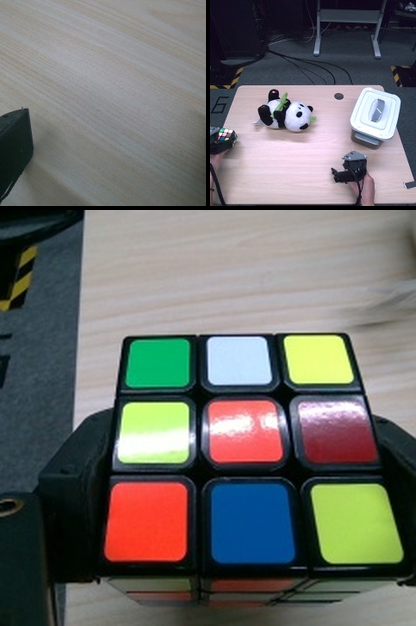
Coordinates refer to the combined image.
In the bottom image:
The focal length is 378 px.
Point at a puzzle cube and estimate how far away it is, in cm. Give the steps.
Position in the image: (243, 451)
Edges: (112, 472), (380, 467)
Apparent span = √((380 - 112)² + (472 - 467)²) = 268 px
Actual span ≈ 5.3 cm
Depth = focal length · actual span / apparent span = 378 · 5.3 / 268 = 7.5 cm
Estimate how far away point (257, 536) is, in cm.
6.5
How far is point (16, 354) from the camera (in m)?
1.095
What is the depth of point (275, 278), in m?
0.226
